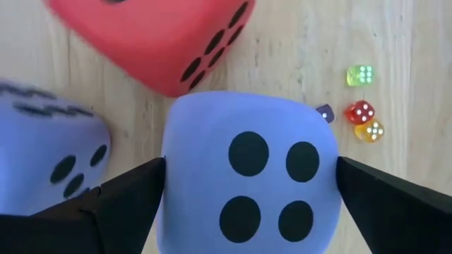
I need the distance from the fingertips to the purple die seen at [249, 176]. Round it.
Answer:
About 1 in.
